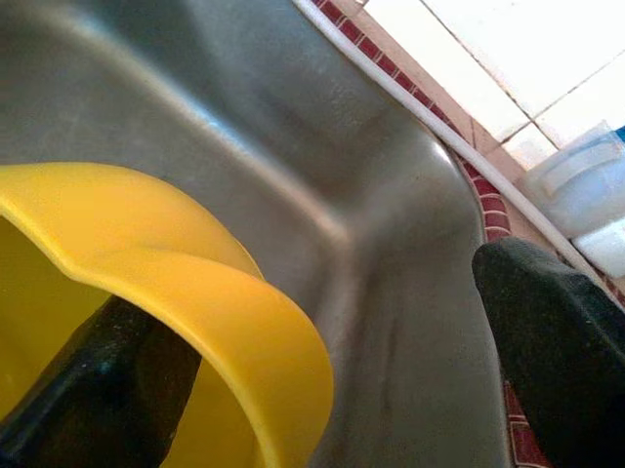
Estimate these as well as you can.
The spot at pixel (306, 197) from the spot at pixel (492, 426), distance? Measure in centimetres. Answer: approximately 25.0 centimeters
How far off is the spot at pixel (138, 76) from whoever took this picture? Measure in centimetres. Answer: approximately 33.5 centimeters
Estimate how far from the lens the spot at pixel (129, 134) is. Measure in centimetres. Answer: approximately 30.9 centimeters
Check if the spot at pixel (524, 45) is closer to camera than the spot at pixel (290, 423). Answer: no
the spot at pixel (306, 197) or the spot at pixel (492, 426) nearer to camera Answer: the spot at pixel (492, 426)
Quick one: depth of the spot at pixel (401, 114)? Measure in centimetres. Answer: approximately 31.1 centimeters
